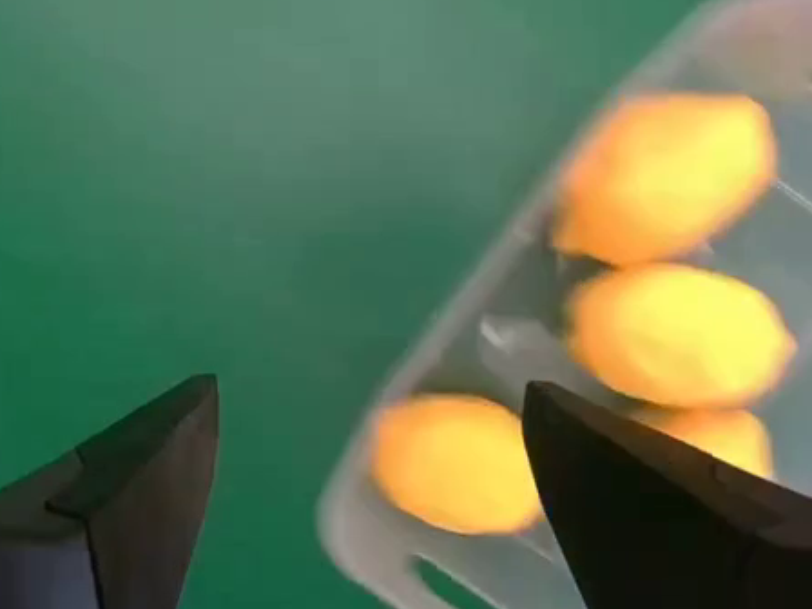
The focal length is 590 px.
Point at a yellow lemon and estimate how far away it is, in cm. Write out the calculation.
Location: (669, 171)
Edge pixels: (664, 95), (664, 258)
Apparent size = 258 − 95 = 163 px
Physical size ≈ 4.9 cm
Distance = focal length × physical size / apparent size = 590 × 4.9 / 163 = 17.7 cm
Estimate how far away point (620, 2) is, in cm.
21.0
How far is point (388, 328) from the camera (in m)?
0.244
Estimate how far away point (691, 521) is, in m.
0.065
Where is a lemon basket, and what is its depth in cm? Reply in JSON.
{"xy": [774, 40], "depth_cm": 20.7}
